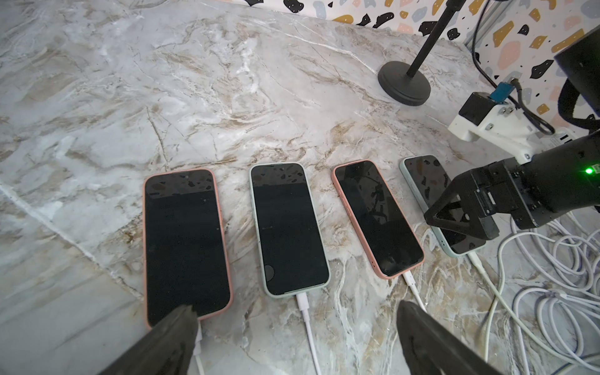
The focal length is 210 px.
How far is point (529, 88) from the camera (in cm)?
54.7
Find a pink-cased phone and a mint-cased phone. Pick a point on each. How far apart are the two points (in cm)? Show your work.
Pink-cased phone: pixel (185, 243), depth ≈ 20.9 cm
Mint-cased phone: pixel (288, 227), depth ≈ 24.0 cm
Offset across the image ≈ 10.2 cm
Depth offset = 24.0 − 20.9 = 3.1 cm
Total distance = √(offset across the image² + depth offset²) = √(10.2² + 3.1²) = 10.7 cm
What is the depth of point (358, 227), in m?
0.263
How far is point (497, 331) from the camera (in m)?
0.253
